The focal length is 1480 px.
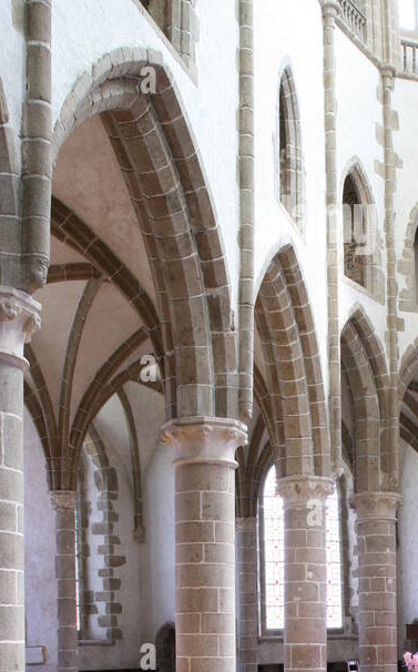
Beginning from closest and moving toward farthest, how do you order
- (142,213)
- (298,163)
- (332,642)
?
(142,213)
(298,163)
(332,642)

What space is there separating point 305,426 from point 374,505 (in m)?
4.01

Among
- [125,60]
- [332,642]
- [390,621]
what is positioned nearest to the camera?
[125,60]

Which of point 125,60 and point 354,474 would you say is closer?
point 125,60

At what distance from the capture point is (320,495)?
21861mm

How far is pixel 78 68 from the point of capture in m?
11.9

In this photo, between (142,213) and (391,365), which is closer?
(142,213)

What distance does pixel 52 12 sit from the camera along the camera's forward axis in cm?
1120

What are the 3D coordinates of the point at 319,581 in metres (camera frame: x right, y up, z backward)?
(1.62, -3.58, -21.65)

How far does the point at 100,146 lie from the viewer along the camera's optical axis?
59.1ft

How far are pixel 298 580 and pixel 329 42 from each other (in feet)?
27.5

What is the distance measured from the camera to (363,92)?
25119 millimetres

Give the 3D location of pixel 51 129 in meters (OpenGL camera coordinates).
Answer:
(-1.16, 1.53, -10.94)

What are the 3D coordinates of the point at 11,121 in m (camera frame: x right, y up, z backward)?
(-1.38, 1.50, -10.41)

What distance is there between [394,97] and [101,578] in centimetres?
1264

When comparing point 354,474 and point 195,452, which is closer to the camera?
point 195,452

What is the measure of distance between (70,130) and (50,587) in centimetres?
1974

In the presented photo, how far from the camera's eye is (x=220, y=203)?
53.8ft

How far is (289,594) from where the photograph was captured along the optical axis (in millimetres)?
21481

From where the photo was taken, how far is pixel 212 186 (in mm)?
16034

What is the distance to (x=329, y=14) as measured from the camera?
23.2 meters

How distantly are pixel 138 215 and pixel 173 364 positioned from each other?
6.03 feet

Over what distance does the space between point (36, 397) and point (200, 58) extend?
1077 cm
